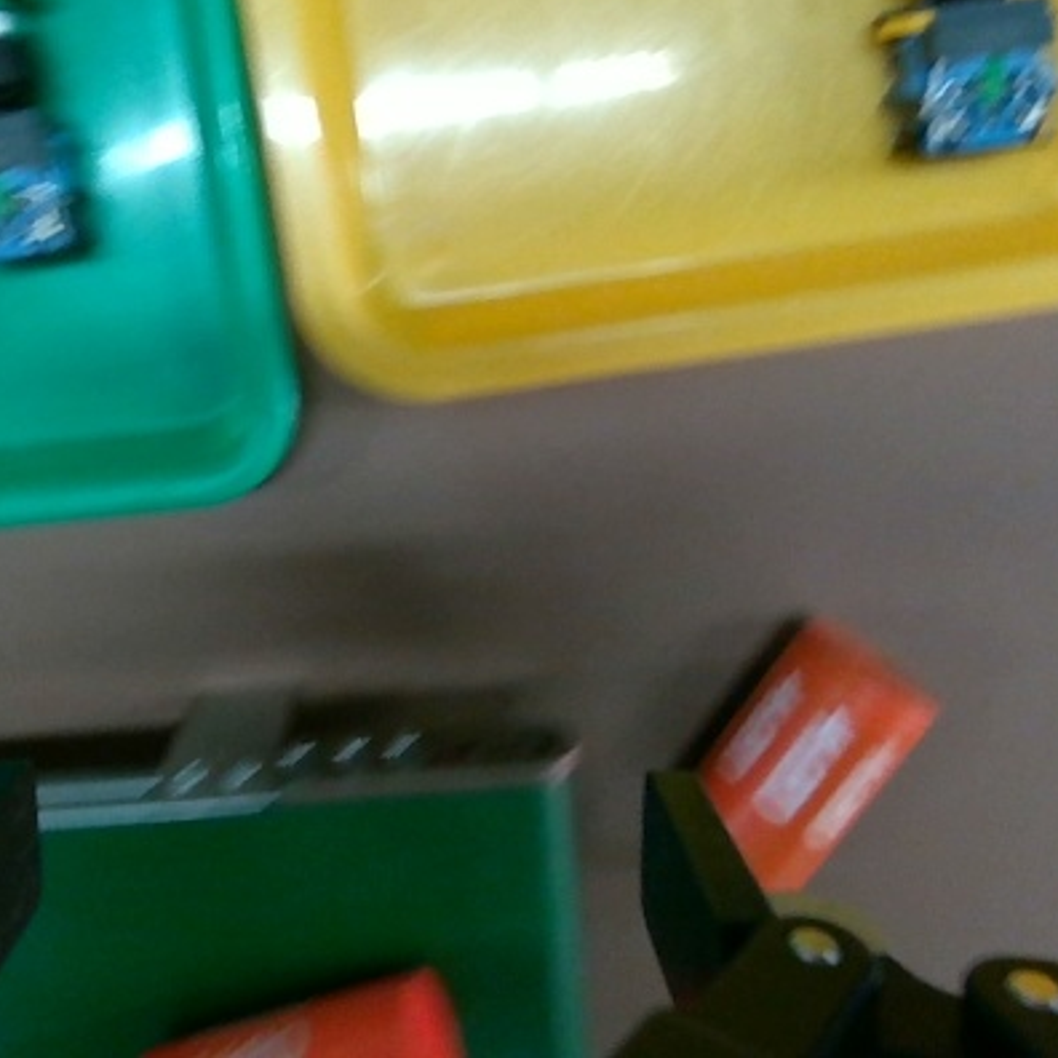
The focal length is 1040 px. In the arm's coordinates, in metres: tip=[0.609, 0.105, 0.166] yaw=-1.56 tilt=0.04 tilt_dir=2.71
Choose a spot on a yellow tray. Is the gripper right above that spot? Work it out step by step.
Yellow tray: pixel (567, 62)
Where the gripper would land: (389, 526)
Offset right in the picture ≈ 0.056 m
Offset up in the picture ≈ 0.140 m
Picture right, in the arm's axes = (cos(yaw), sin(yaw)) = (cos(-1.56), sin(-1.56)) = (0.011, -1.000)
Picture up, in the arm's axes = (-sin(yaw), cos(yaw)) = (1.000, 0.011)
Move = offset right * picture right + offset up * picture up = 0.056 * (0.011, -1.000) + 0.140 * (1.000, 0.011) = (0.141, -0.054) m
Target = tip + move = (0.609, 0.105) + (0.141, -0.054) = (0.750, 0.051) m
Length of the move = sqrt(0.141^2 + (-0.054)^2) = 0.151 m
Lined up (within 0.02 m)? 0.151 >= 0.02, so no
